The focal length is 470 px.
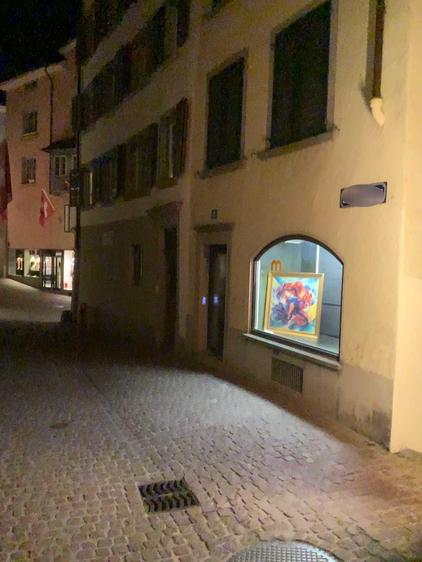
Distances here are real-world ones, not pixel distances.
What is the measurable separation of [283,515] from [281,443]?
133cm

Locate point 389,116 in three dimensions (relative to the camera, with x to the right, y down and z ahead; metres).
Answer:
(1.73, -1.53, 4.51)

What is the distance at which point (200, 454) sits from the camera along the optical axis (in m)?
4.30

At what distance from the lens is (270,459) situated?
4203 millimetres

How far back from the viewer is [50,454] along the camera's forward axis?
4191mm

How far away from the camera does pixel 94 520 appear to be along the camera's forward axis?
10.5 ft

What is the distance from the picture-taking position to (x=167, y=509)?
337 centimetres

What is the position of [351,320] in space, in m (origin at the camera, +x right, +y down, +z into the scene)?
(1.46, 0.47, 4.82)

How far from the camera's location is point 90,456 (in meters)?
4.21

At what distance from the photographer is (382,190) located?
458cm

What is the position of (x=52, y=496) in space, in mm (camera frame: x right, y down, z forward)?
(-1173, 1651, 3484)

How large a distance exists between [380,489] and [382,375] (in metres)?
1.20

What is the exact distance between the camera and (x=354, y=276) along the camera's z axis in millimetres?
4766

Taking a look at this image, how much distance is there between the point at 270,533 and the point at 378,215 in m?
3.05

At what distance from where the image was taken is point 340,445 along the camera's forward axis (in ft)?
15.1
